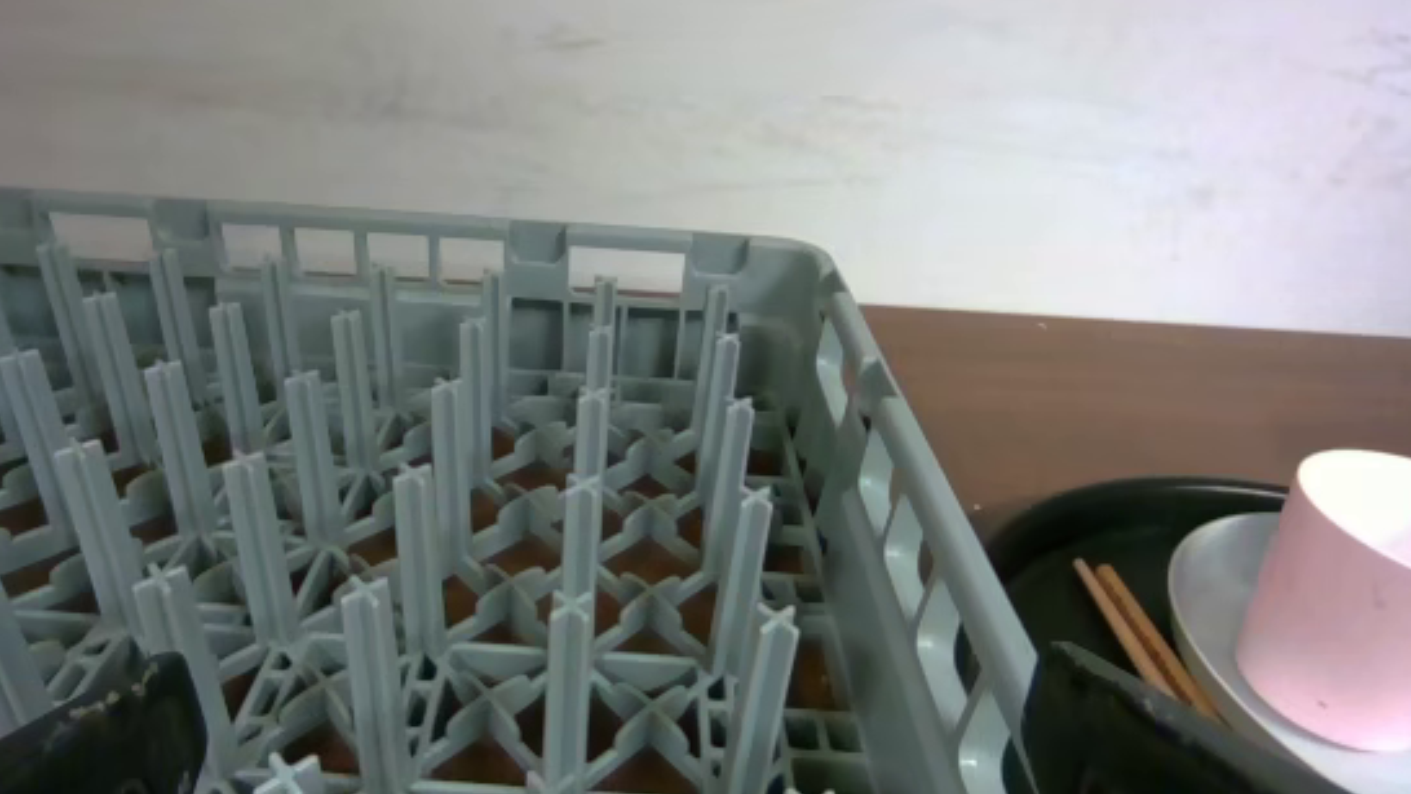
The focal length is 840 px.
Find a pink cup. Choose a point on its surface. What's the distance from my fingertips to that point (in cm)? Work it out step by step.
Where the fingertips would meet: at (611, 693), depth ≈ 9.5 cm
Pink cup: at (1345, 619), depth ≈ 27.9 cm
Ahead = object depth - fingertip depth = 27.9 - 9.5 = 18.4 cm
Right of the fingertips ≈ 24.5 cm
Down from the fingertips ≈ 4.1 cm
Straight-line distance = sqrt(ahead^2 + right^2 + down^2) = sqrt(18.4^2 + 24.5^2 + 4.1^2) = 30.9 cm
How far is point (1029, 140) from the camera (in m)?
0.572
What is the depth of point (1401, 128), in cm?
56.5
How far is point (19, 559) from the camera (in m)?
0.331
